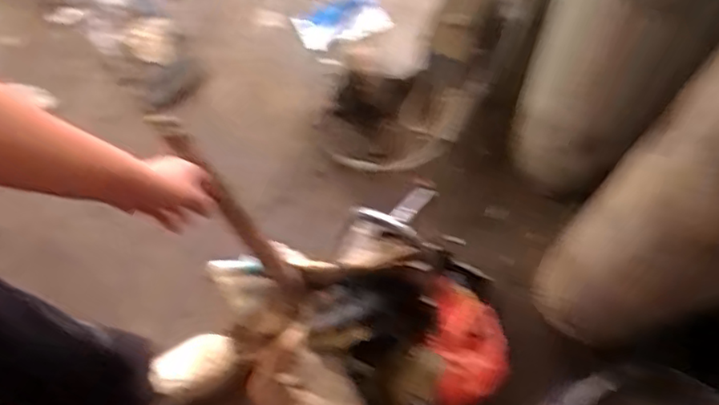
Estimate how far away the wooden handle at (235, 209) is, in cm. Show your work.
Edges: (168, 132), (296, 292)
Physical size ≈ 31.0 cm
Apparent size = sqrt((296 - 168)^2 + (292 - 132)^2) = 205 px
Focal length ≈ 620 px
Distance from the camera = focal length * physical size / apparent size = 620 * 31.0 / 205 = 93.8 cm
